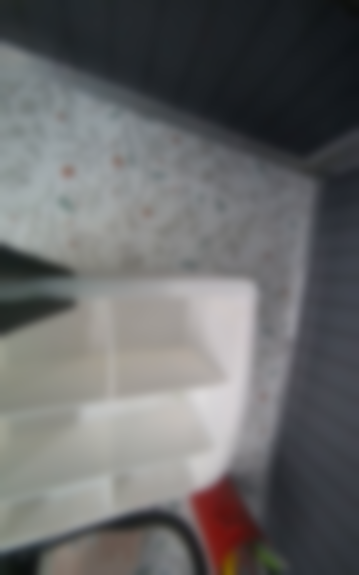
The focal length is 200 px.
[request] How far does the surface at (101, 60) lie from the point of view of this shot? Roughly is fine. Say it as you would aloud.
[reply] thirty-two centimetres
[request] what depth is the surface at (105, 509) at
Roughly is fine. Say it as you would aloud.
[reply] fifteen centimetres
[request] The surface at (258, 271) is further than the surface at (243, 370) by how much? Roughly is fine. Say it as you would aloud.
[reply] twenty-nine centimetres
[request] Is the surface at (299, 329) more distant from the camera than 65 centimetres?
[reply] no
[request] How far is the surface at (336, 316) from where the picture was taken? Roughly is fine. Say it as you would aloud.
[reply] forty-three centimetres
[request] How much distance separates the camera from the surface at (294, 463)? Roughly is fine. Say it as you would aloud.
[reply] forty-six centimetres
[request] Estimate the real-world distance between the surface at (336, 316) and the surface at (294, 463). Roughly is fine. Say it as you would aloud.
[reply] thirty-five centimetres
